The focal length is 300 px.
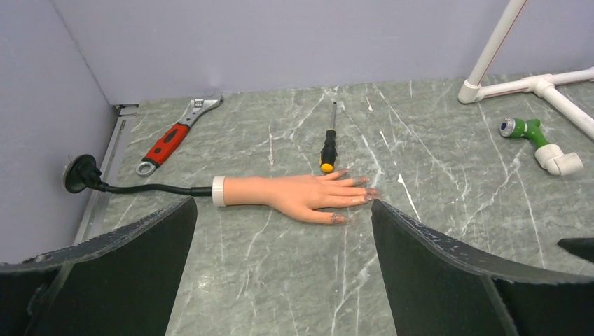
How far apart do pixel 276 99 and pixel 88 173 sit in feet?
1.264

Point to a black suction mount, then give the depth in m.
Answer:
(78, 173), 0.475 m

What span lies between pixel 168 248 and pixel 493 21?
0.786m

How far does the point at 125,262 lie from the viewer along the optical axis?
3.41 inches

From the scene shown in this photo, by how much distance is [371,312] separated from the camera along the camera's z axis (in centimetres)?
39.7

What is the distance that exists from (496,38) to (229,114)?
534mm

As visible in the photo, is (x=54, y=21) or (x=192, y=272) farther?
(x=54, y=21)

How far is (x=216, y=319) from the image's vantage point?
1.282 feet

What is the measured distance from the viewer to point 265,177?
0.538m

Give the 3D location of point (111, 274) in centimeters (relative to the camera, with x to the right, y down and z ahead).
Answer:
(-4.9, 2.8, 8.0)

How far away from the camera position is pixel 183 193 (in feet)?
1.607

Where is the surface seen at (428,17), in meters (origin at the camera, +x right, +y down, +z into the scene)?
(0.272, -0.313, 0.616)

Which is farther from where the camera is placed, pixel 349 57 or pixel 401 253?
pixel 349 57

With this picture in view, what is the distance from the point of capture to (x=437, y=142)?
594 millimetres

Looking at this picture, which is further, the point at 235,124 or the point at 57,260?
the point at 235,124

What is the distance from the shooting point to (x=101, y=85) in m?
0.645

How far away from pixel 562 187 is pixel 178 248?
655mm

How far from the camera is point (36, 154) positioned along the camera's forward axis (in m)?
0.444
